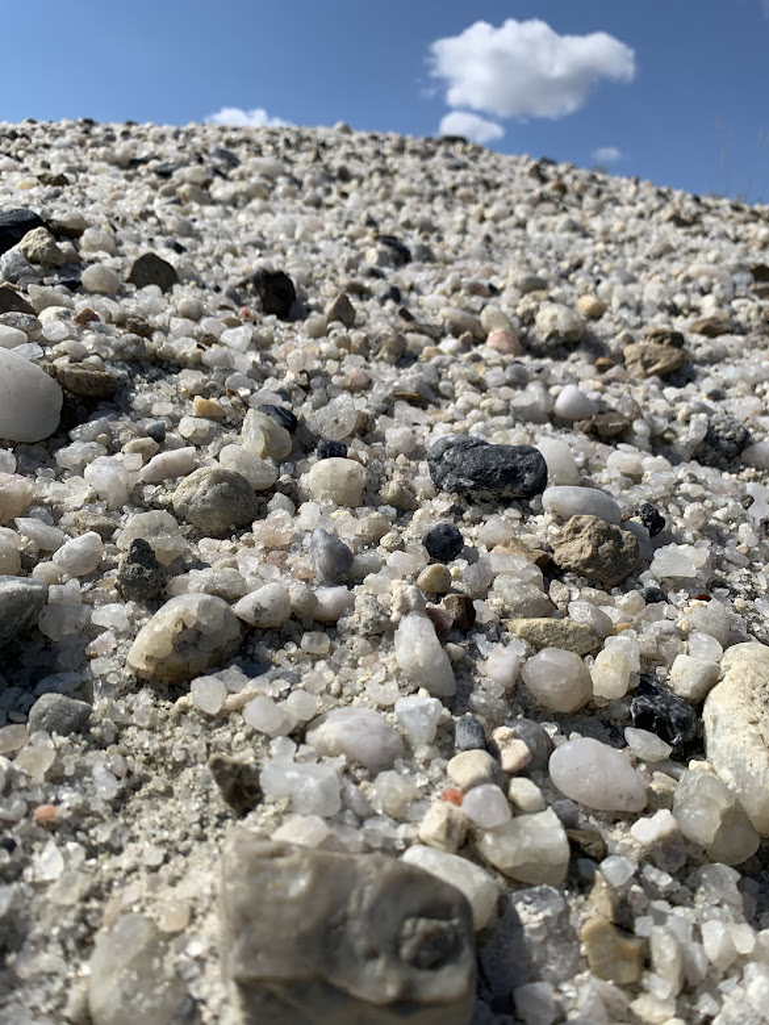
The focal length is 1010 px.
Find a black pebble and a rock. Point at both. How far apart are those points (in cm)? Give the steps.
Black pebble: pixel (664, 714), depth ≈ 19.8 cm
Rock: pixel (487, 468), depth ≈ 25.7 cm
Offset across the image ≈ 5.8 cm
Depth offset = 25.7 - 19.8 = 5.9 cm
Straight-line distance = sqrt(offset across the image^2 + depth offset^2) = sqrt(5.8^2 + 5.9^2) = 8.3 cm
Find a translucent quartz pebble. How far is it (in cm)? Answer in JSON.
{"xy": [597, 775], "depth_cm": 18.1}
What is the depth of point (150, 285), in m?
0.34
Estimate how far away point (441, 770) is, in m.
0.18
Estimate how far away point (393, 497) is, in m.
0.25
